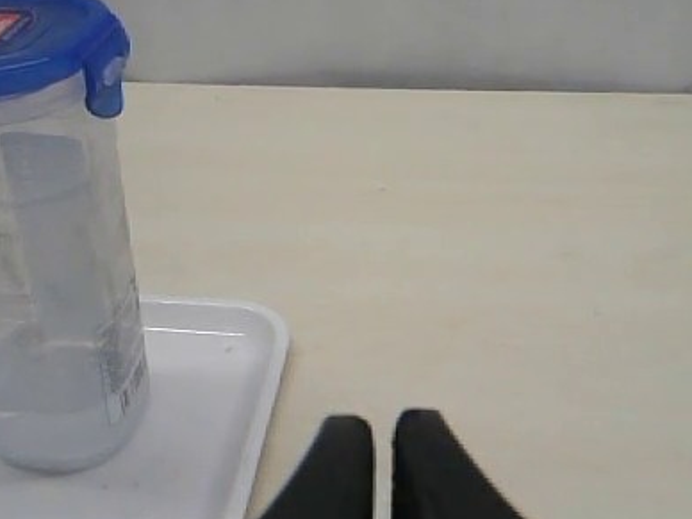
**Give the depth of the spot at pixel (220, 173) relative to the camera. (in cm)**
58.5 cm

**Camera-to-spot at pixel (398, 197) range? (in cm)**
56.5 cm

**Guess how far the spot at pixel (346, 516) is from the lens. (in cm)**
8.7 cm

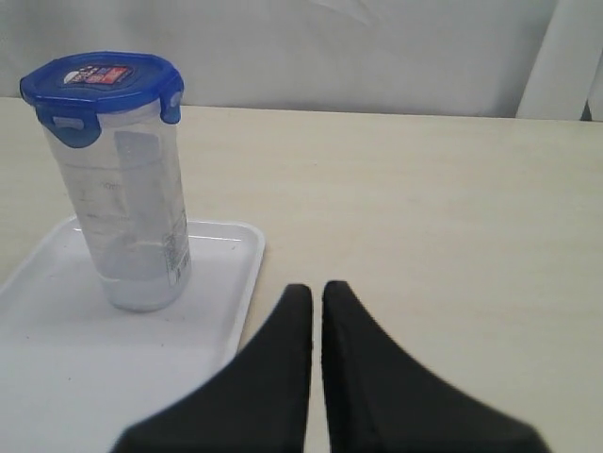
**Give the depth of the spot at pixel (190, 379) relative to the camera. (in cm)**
31.7 cm

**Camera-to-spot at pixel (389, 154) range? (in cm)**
60.4 cm

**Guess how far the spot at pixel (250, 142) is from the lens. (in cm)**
61.5 cm

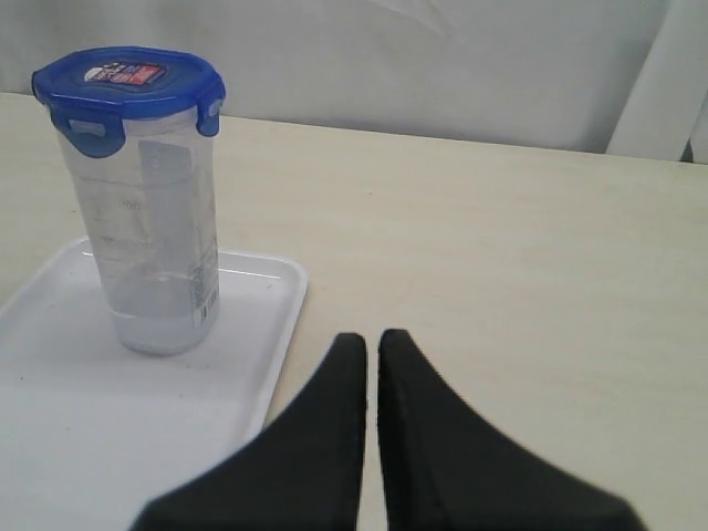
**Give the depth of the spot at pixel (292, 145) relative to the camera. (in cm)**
65.3 cm

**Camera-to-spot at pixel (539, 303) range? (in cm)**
44.6 cm

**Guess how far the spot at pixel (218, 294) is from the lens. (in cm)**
39.2 cm

